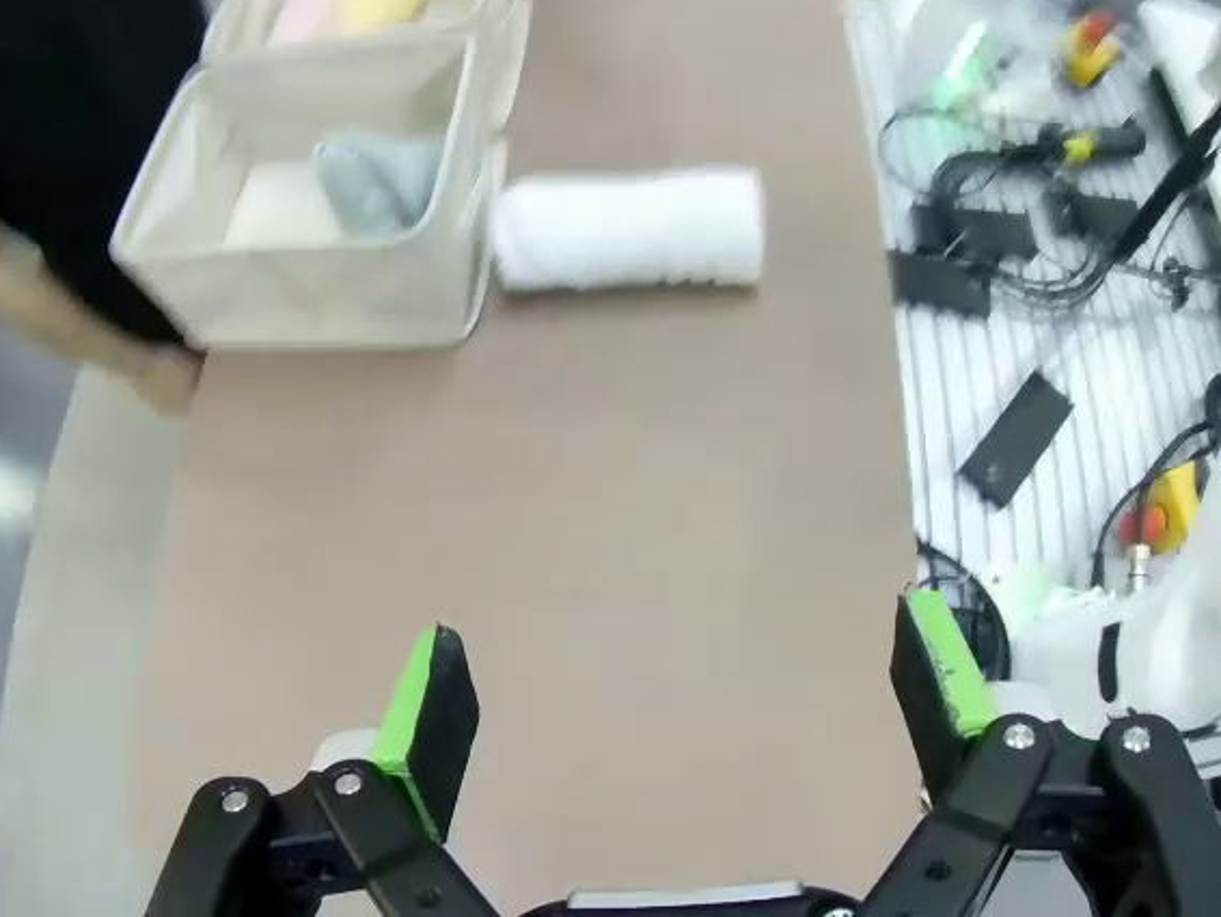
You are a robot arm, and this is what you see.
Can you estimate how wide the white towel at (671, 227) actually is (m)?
0.09 m
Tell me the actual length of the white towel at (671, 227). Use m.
About 0.20 m, I think.
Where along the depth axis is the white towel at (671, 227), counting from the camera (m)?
0.58 m.
